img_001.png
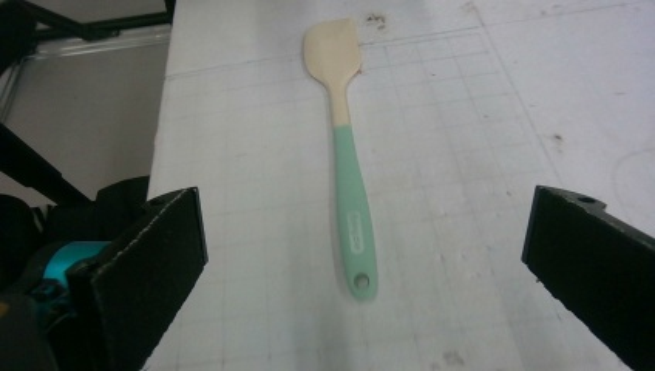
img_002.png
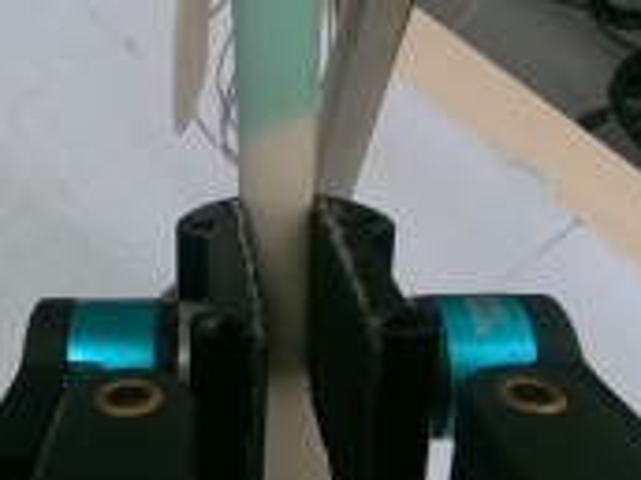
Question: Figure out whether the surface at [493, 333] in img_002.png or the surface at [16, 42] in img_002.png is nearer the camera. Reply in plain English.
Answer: Between the surface at [16, 42] in img_002.png and the surface at [493, 333] in img_002.png, the one that comes first in depth is the surface at [493, 333] in img_002.png.

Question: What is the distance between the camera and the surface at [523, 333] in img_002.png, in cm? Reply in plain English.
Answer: The range from the camera to the surface at [523, 333] in img_002.png is 8.8 centimeters.

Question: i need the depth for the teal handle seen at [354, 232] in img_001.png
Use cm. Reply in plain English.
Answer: The camera sees the teal handle seen at [354, 232] in img_001.png at a depth of 18.9 centimeters.

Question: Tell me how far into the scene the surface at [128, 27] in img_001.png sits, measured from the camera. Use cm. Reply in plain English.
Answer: The surface at [128, 27] in img_001.png sits 126.4 centimeters from the camera.

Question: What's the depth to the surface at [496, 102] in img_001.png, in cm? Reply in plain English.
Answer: The distance between the lens and the surface at [496, 102] in img_001.png is 22.2 centimeters.

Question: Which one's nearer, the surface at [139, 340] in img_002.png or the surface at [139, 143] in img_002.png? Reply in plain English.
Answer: From the camera's viewpoint, the closer of the surface at [139, 340] in img_002.png and the surface at [139, 143] in img_002.png is the surface at [139, 340] in img_002.png.

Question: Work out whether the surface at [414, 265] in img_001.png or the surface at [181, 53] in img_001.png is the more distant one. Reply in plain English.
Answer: Between the surface at [414, 265] in img_001.png and the surface at [181, 53] in img_001.png, the greater distance from the camera belongs to the surface at [181, 53] in img_001.png.

